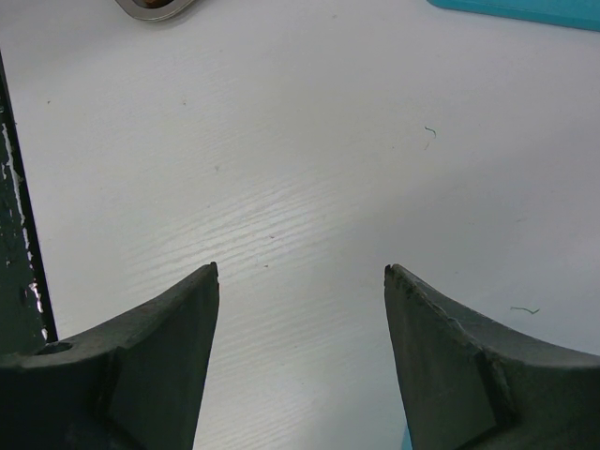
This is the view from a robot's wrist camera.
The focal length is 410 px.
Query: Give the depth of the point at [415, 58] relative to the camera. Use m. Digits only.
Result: 0.306
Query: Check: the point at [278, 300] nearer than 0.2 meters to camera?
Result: no
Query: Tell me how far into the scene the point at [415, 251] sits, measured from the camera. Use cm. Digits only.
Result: 27.2
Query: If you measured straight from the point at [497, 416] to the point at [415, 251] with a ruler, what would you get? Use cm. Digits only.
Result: 21.6
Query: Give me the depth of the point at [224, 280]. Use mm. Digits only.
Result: 286
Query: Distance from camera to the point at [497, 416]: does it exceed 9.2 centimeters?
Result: no
